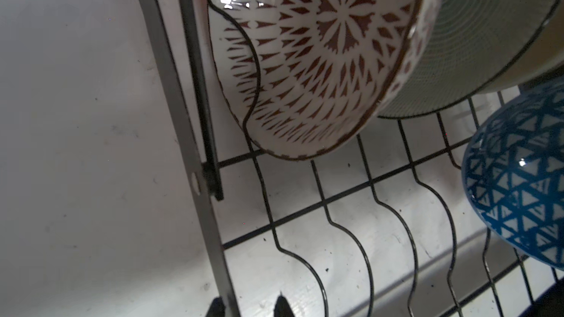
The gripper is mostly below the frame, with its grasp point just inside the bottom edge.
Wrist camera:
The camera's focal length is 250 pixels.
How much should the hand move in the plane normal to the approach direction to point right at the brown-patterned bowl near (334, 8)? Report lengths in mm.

right 40 and up 94

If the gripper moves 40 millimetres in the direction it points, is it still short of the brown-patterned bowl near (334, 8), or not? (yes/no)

yes

